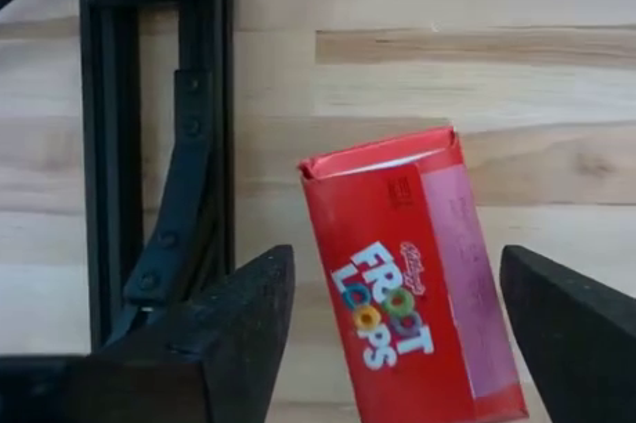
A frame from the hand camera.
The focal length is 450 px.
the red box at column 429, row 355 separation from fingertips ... 2.4 centimetres
